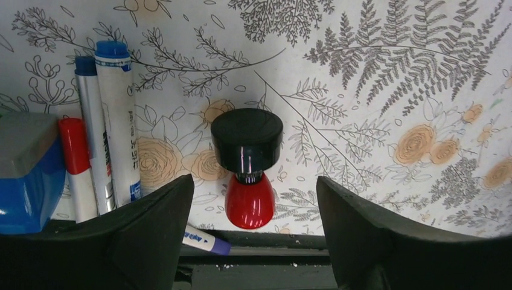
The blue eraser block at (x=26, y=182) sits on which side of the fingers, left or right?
left
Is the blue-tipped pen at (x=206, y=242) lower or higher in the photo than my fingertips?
lower
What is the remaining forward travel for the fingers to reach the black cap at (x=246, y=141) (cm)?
0.7 cm
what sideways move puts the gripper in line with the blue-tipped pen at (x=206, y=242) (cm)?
4.0 cm to the left
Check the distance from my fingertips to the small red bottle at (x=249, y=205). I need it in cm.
2.4 cm
